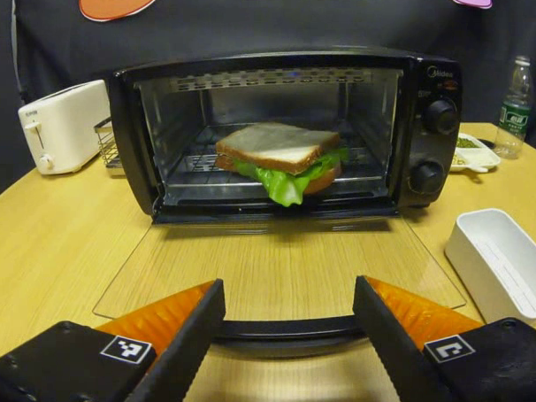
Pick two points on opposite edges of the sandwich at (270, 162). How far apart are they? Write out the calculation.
Actual span: about 12.7 cm
Endpoints: (218, 154), (339, 174)
Apparent span = sqrt((339 - 218)^2 + (174 - 154)^2) = 123 px
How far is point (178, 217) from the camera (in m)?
0.275
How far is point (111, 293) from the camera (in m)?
0.200
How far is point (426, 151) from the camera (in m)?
0.258
